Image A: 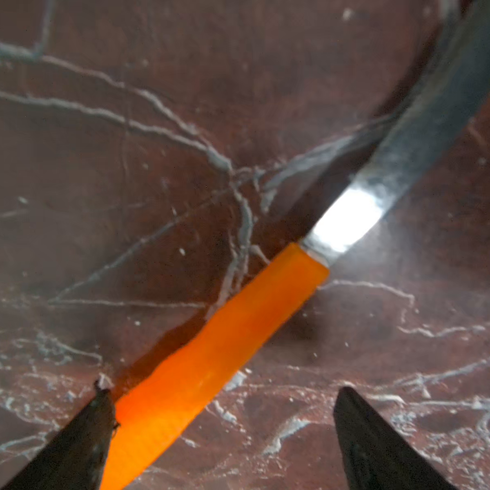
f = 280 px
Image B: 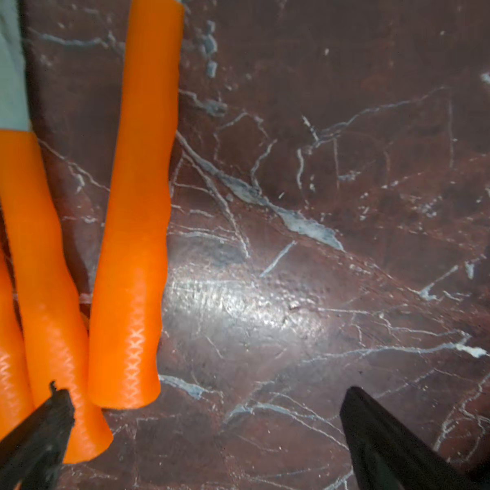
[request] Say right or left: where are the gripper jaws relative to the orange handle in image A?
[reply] right
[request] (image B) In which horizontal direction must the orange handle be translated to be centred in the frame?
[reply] right
